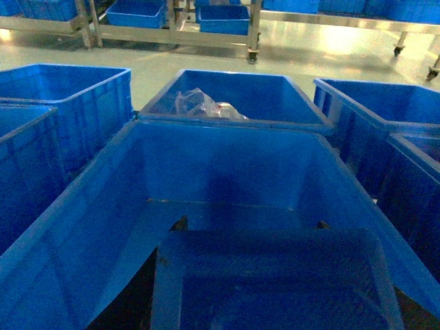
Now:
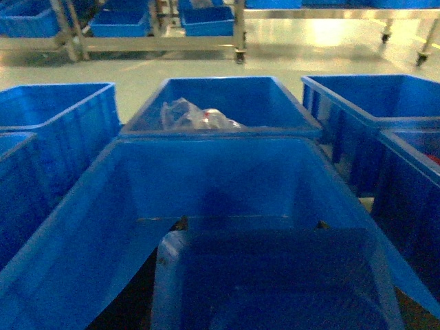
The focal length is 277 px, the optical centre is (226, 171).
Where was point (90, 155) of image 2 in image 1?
[103, 136]
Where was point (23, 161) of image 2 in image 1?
[43, 133]
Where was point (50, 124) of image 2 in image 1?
[70, 100]
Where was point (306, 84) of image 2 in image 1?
[318, 87]
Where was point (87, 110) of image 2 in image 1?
[104, 92]
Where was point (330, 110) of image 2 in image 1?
[341, 112]
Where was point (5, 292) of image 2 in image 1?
[37, 240]
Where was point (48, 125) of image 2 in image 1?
[68, 101]
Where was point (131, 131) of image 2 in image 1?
[149, 113]
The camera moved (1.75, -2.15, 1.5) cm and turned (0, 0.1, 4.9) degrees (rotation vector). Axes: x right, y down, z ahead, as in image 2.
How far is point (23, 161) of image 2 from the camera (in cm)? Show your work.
Same point in image 1: (43, 133)
Lens distortion: small
Without the rotation = (43, 133) rotated by (0, -0.1, -4.9) degrees = (40, 149)
Disparity in x = 40 - 23 = 17 px
Pixels from centre = 40 - 226 = -186 px
Depth = (focal length × move right - pixels from centre × move ahead) / disparity = (277 × 1.75 - (-186) × 1.5) / 17 = (484.75 - (-279)) / 17 = 763.75 / 17 = 44.9 cm
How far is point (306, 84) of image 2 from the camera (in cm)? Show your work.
Same point in image 1: (318, 87)
Lens distortion: small
Without the rotation = (318, 87) rotated by (0, -0.1, -4.9) degrees = (310, 80)
Disparity in x = 310 - 306 = 4 px, too small to triangulate
Estimated depth ≈ 85.2 cm
